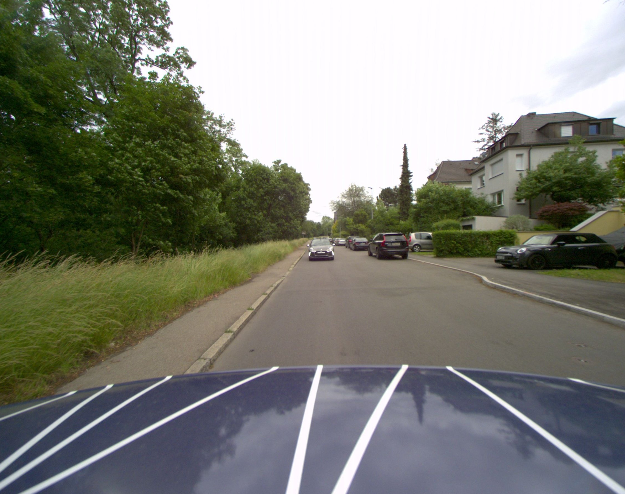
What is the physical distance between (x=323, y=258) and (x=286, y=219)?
15769 millimetres

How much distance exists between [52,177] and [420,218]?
24693 mm

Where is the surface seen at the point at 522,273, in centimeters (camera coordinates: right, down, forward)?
(782, 100, 915)

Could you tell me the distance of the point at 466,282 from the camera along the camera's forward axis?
330 inches

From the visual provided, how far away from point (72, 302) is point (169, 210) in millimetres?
9890

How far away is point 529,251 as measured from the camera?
929 centimetres

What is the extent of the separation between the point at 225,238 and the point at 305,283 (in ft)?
75.7

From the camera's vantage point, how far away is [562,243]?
400 inches

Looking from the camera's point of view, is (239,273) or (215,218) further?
(215,218)

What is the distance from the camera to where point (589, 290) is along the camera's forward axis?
20.3 feet

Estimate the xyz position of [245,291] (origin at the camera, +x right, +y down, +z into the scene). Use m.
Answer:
(-2.12, 1.39, 8.09)

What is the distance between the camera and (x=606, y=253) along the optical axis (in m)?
8.94

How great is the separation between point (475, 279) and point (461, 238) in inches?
278

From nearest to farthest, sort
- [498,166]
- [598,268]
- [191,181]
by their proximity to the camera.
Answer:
[598,268]
[191,181]
[498,166]

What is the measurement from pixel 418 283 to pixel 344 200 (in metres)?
46.7

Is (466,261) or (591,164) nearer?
(466,261)

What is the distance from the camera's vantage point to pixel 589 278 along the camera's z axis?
7201 mm

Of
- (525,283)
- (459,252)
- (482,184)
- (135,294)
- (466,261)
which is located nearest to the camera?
(135,294)

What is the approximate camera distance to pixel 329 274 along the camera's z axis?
1107 centimetres

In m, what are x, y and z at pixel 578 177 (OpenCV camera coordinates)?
(18.45, -4.81, 16.68)

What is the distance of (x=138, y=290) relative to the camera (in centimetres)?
475

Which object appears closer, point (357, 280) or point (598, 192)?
point (357, 280)

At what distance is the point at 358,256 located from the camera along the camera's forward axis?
19.5 meters
